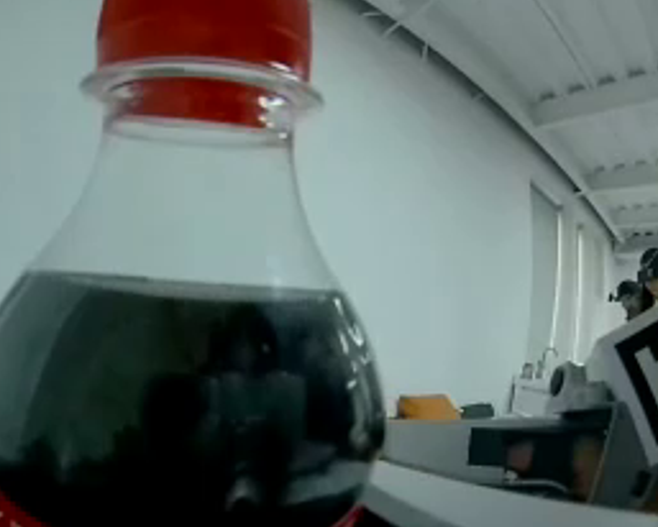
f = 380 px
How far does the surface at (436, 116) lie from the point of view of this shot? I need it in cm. Looks like 239.5cm.
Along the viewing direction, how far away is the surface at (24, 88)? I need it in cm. Around 85.0cm.
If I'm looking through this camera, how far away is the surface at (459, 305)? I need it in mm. It's roughly 2447mm from the lens.
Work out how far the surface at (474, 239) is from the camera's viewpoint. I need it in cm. It's roughly 259.9cm from the lens.
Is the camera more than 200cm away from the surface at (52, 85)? no
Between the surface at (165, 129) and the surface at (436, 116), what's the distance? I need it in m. They're about 2.571m apart.
